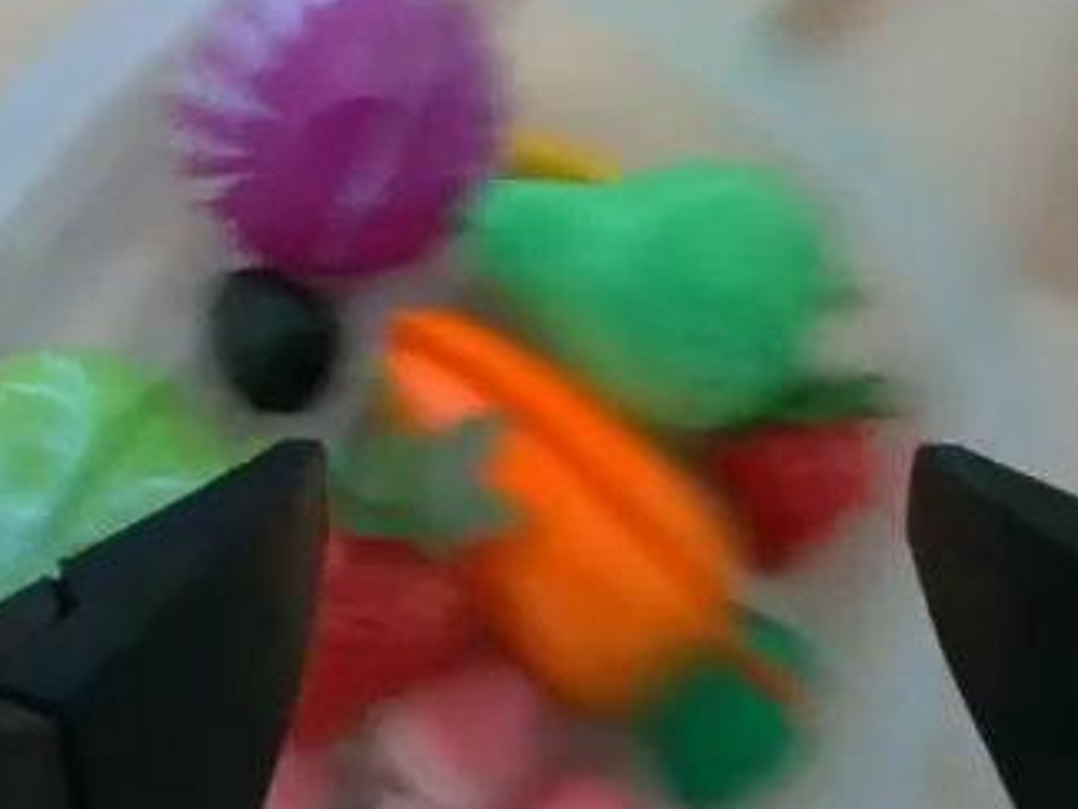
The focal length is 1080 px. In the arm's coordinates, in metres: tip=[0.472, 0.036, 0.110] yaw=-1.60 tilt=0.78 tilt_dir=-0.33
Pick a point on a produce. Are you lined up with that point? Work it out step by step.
Produce: at (567, 507)
Where the gripper would land if lowered straight down: (483, 571)
Gap right in the image ≈ 0.012 m
Gap up in the image ≈ 0.009 m
Image right, in the arm's axes = (cos(yaw), sin(yaw)) = (cos(-1.60), sin(-1.60)) = (-0.029, -1.000)
Image up, in the arm's axes = (-sin(yaw), cos(yaw)) = (1.000, -0.029)
Move = gap right × image right + gap up × image up = 0.012 × (-0.029, -1.000) + 0.009 × (1.000, -0.029) = (0.009, -0.012) m
Target = tip + move = (0.472, 0.036) + (0.009, -0.012) = (0.481, 0.024) m
Length of the move = √(0.009² + (-0.012)²) = 0.015 m
Lined up (within 0.02 m)? 0.015 < 0.02, so yes
